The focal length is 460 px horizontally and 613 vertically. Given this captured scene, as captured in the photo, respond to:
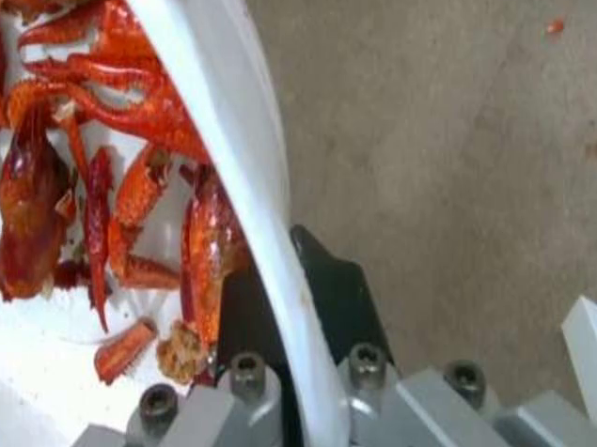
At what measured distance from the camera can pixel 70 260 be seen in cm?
18.6

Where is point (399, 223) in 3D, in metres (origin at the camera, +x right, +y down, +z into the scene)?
(0.166, 0.002, 0.802)

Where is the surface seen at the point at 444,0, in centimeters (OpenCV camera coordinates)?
(21.1, -24.6, 70.1)

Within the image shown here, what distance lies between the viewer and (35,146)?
6.65 inches

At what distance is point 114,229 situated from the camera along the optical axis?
17.4cm

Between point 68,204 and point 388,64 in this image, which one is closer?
point 68,204

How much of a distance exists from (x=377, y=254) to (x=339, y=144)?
0.524ft

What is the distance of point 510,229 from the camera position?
0.758 m

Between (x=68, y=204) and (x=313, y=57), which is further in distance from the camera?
(x=313, y=57)

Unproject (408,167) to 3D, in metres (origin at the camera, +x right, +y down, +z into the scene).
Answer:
(0.175, -0.067, 0.775)

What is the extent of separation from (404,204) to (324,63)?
22.0 centimetres

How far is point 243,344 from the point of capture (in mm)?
102

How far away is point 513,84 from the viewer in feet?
2.314

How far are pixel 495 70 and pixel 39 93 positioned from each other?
67.7 cm

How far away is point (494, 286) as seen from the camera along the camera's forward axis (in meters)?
0.787

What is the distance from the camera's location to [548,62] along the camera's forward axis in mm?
688

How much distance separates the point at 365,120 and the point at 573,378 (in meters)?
0.452

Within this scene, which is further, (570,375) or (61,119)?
(570,375)

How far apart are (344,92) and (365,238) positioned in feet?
0.634

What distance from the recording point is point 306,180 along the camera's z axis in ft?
2.705

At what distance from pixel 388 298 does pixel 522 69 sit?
0.343 m
